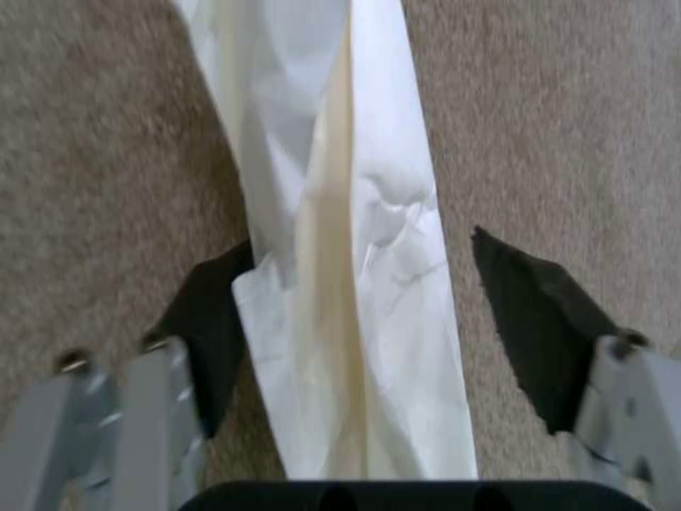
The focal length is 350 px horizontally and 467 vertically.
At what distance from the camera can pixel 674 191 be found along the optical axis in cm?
27.9

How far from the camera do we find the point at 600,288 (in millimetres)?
241
